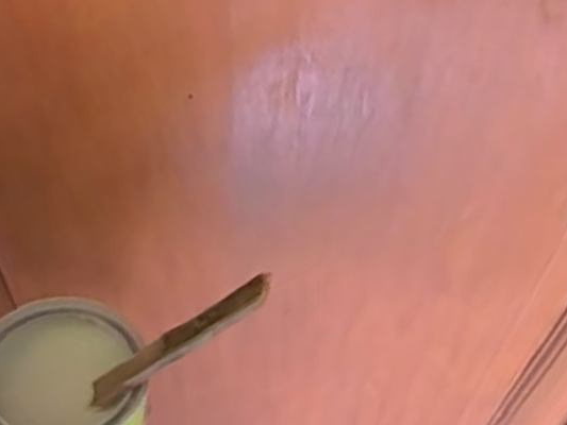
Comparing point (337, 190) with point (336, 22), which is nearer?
point (336, 22)

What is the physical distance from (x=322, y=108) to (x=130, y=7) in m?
0.127

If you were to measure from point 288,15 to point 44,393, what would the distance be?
0.904ft

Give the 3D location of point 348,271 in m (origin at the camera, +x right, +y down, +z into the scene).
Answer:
(0.050, 0.045, 0.587)

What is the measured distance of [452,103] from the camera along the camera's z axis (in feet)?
1.451

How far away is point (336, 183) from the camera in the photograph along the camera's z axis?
0.508 metres

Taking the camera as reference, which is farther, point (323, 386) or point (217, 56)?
point (323, 386)

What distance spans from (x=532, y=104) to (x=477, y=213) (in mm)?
106

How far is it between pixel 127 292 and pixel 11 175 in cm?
13.5

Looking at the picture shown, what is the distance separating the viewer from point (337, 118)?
0.462m

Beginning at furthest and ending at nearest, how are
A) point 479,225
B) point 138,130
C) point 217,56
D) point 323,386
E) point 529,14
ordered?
1. point 323,386
2. point 479,225
3. point 138,130
4. point 217,56
5. point 529,14

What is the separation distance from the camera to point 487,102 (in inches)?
17.15

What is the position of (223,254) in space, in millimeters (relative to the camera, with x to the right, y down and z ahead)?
(-44, 31, 566)

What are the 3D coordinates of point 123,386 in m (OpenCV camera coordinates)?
(-0.095, 0.103, 0.460)

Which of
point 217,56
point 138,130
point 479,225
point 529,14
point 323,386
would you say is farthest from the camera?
point 323,386

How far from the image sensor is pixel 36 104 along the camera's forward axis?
472 mm

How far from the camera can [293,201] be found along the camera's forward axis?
52.5 centimetres

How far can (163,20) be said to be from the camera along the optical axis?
1.335ft

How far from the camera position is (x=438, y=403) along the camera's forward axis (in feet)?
2.447

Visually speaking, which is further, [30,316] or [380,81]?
[30,316]

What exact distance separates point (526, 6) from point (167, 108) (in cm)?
21.3

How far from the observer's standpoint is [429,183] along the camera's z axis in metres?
0.498

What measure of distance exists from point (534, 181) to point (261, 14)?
0.671 feet
